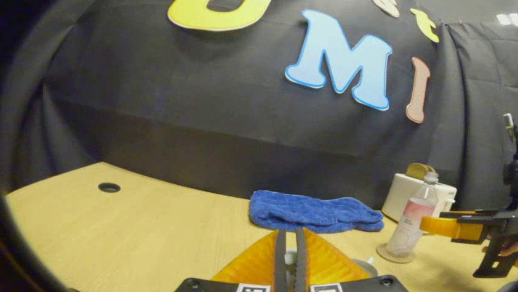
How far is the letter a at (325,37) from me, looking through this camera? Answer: 54.1 cm.
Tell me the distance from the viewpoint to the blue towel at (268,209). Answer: 39.5 cm.
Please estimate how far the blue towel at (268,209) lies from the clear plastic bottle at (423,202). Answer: 31.4 cm.
